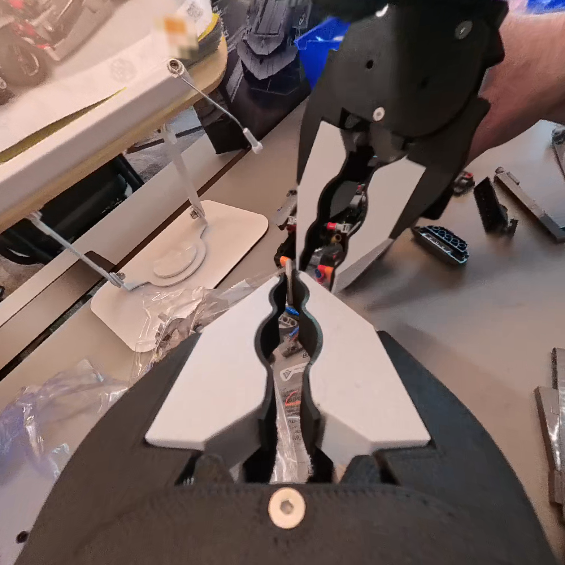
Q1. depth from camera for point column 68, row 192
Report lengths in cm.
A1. About 111 cm

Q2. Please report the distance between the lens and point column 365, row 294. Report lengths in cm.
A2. About 27 cm

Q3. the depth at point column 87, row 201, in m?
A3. About 1.17 m

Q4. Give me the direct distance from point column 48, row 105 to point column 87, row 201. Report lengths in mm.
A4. About 1119 mm

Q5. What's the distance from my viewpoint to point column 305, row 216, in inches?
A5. About 8 in

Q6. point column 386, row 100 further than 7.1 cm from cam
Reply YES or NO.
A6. YES

